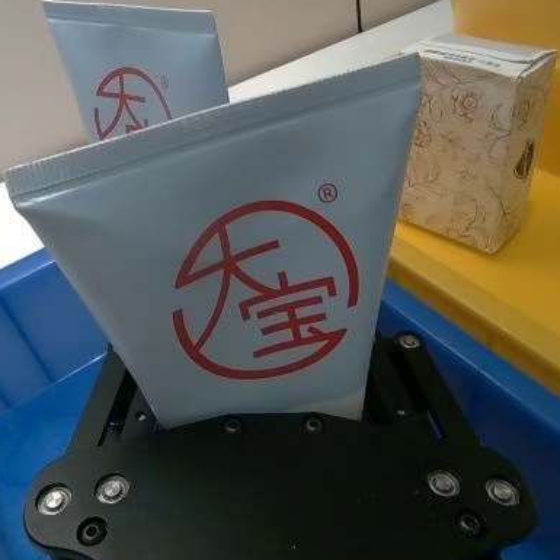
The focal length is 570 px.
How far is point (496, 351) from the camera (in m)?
0.19
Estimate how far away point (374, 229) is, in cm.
10.2
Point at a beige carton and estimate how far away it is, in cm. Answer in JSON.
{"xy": [485, 89], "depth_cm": 24.7}
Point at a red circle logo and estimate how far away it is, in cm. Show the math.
Position in the image: (265, 288)
Edges: (178, 290), (358, 290)
Size in the image = 358 - 178 = 180 px
Actual size ≈ 3.4 cm
Distance = focal length · actual size / size in the image = 570 · 3.4 / 180 = 10.8 cm
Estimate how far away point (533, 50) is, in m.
0.25
